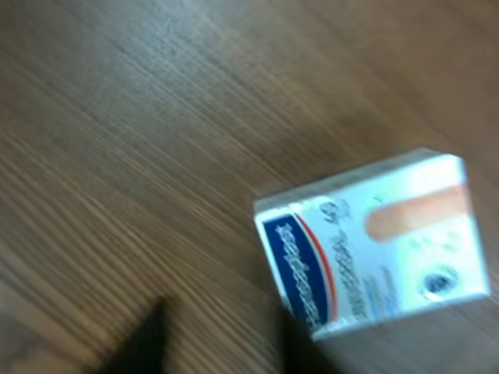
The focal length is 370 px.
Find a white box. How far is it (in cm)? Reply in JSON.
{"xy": [371, 238], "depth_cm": 18.8}
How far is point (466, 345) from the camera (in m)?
0.237
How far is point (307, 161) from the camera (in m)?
0.220
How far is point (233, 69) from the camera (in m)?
0.214
